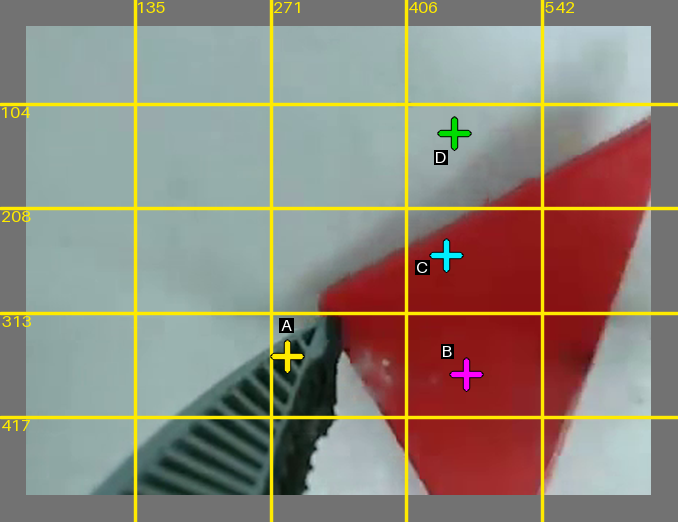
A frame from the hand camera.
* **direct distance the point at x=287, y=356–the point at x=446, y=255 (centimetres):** 3.1
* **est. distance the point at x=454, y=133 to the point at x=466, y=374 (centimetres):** 4.2
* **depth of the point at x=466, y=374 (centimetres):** 11.6
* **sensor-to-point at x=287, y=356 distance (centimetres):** 10.9
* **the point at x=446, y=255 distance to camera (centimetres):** 10.9
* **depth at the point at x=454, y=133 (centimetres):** 11.2
